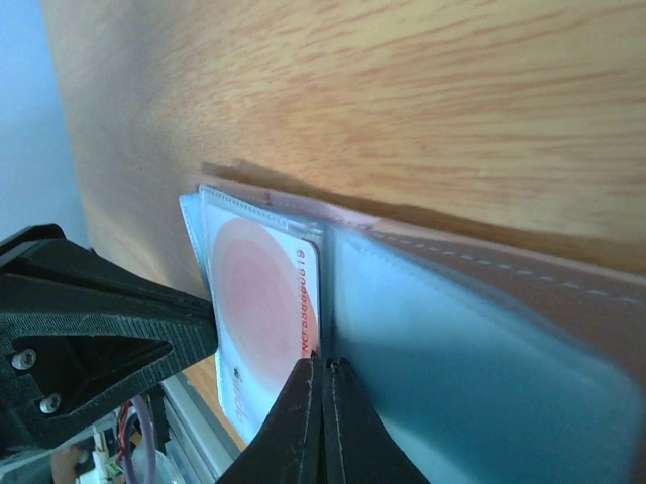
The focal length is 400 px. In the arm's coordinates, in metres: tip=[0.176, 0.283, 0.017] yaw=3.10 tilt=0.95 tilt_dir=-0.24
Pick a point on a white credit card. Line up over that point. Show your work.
White credit card: at (260, 266)
Where the gripper would land: (328, 377)
Gap right in the picture ≈ -0.028 m
Gap up in the picture ≈ 0.021 m
Picture right, in the arm's axes = (cos(yaw), sin(yaw)) = (cos(3.10), sin(3.10)) = (-0.999, 0.042)
Picture up, in the arm's axes = (-sin(yaw), cos(yaw)) = (-0.042, -0.999)
Move = gap right · picture right + gap up · picture up = -0.028 · (-0.999, 0.042) + 0.021 · (-0.042, -0.999) = (0.027, -0.022) m
Goal = tip + move = (0.176, 0.283) + (0.027, -0.022) = (0.203, 0.261) m
Distance to move = √(0.027² + (-0.022)²) = 0.035 m
Lined up already (within 0.02 m)? 0.035 ≥ 0.02, so no
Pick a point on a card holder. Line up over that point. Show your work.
Card holder: at (497, 355)
Where the gripper would land: (328, 377)
Gap right in the picture ≈ 0.038 m
Gap up in the picture ≈ 0.024 m
Picture right, in the arm's axes = (cos(yaw), sin(yaw)) = (cos(3.10), sin(3.10)) = (-0.999, 0.042)
Picture up, in the arm's axes = (-sin(yaw), cos(yaw)) = (-0.042, -0.999)
Move = gap right · picture right + gap up · picture up = 0.038 · (-0.999, 0.042) + 0.024 · (-0.042, -0.999) = (-0.039, -0.022) m
Goal = tip + move = (0.176, 0.283) + (-0.039, -0.022) = (0.137, 0.261) m
Distance to move = √((-0.039)² + (-0.022)²) = 0.045 m
Lined up already (within 0.02 m)? 0.045 ≥ 0.02, so no
